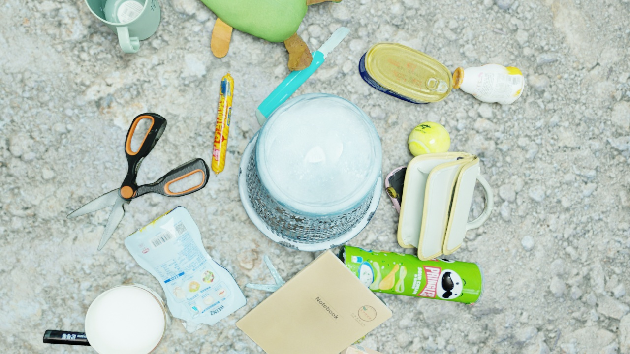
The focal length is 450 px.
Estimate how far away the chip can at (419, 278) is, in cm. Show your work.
Opposite edges: (337, 257), (483, 276)
True size parallel to the image plane ≈ 23.8 cm
Size in pixels = sqrt((483 - 337)^2 + (276 - 257)^2) = 147 px
Distance from the camera = focal length * true size / size in pixels = 450 * 23.8 / 147 = 72.9 cm
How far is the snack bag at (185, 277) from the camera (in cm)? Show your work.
Opposite edges: (151, 222), (219, 321)
True size parallel to the image plane ≈ 18.7 cm
Size in pixels = sqrt((219 - 151)^2 + (321 - 222)^2) = 120 px
Distance from the camera = focal length * true size / size in pixels = 450 * 18.7 / 120 = 70.1 cm
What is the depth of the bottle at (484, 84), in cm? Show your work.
Opposite edges: (452, 77), (524, 87)
True size parallel to the image plane ≈ 11.8 cm
Size in pixels = sqrt((524 - 452)^2 + (87 - 77)^2) = 73 px
Distance from the camera = focal length * true size / size in pixels = 450 * 11.8 / 73 = 72.7 cm
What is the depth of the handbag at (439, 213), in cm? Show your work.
Opposite edges: (445, 152), (445, 254)
True size parallel to the image plane ≈ 16.3 cm
Size in pixels = 254 - 152 = 102 px
Distance from the camera = focal length * true size / size in pixels = 450 * 16.3 / 102 = 71.9 cm
